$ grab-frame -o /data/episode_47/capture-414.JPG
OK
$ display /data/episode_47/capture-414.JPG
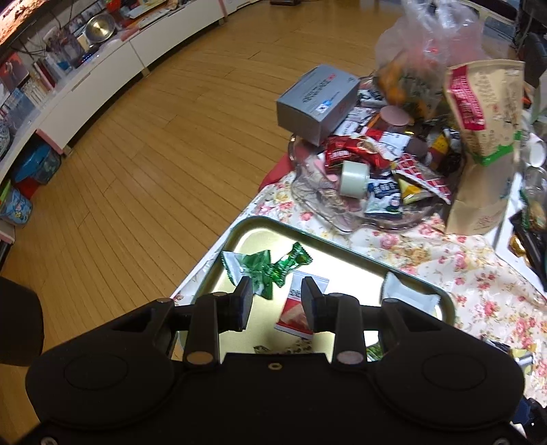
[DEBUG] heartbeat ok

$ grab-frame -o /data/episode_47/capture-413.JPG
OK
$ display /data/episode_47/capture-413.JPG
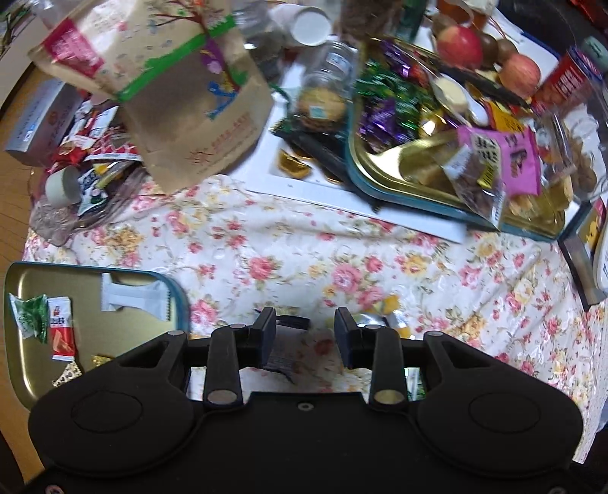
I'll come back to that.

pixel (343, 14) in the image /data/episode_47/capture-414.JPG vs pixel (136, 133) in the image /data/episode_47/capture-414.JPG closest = pixel (136, 133) in the image /data/episode_47/capture-414.JPG
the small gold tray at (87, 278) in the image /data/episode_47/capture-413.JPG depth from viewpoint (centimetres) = 25
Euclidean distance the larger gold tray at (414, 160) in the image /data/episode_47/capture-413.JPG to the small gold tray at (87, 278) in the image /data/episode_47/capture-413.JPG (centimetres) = 35
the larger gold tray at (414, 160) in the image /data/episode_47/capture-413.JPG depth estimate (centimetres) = 22
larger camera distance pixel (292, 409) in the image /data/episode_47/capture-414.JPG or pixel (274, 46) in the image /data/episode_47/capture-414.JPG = pixel (274, 46) in the image /data/episode_47/capture-414.JPG
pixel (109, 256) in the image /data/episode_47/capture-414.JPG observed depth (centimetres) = 73
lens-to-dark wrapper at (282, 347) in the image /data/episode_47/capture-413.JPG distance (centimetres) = 22
